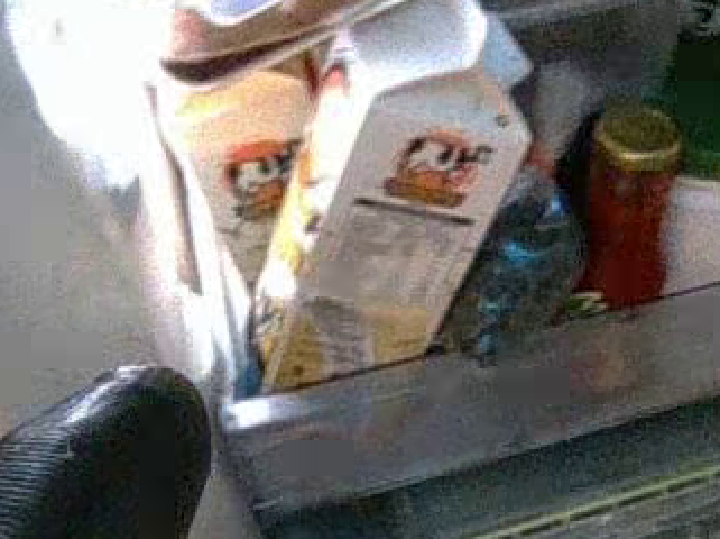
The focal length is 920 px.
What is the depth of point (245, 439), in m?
0.416
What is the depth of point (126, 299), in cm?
32.2
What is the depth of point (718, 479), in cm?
50.4
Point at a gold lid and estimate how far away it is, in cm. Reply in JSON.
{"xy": [638, 138], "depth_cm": 38.9}
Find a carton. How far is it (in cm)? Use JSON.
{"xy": [413, 149], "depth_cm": 34.1}
